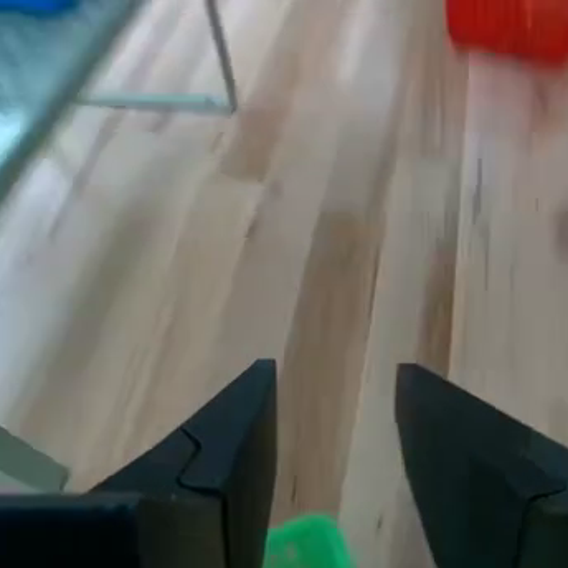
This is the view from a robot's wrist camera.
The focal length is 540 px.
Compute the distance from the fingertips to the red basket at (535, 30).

The red basket at (535, 30) is 0.379 m away.

